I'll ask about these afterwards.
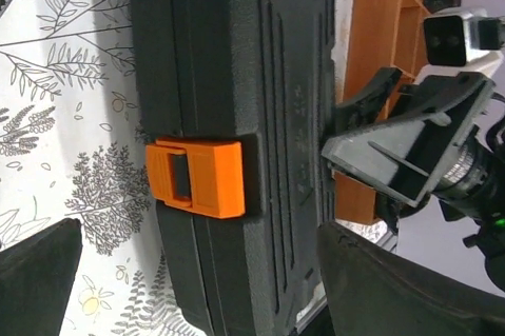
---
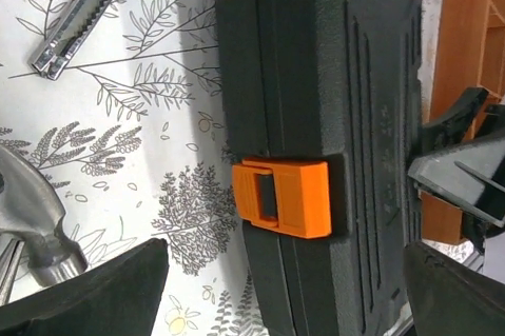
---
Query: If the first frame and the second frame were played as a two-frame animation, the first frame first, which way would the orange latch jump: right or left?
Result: right
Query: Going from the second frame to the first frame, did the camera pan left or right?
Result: right
